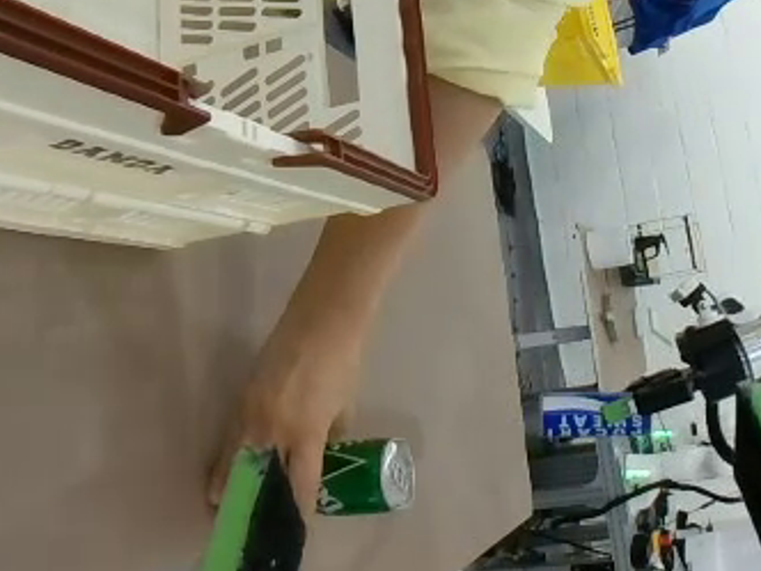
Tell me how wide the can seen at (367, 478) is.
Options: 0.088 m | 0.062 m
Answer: 0.062 m
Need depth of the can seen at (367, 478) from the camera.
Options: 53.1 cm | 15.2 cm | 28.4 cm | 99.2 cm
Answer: 53.1 cm
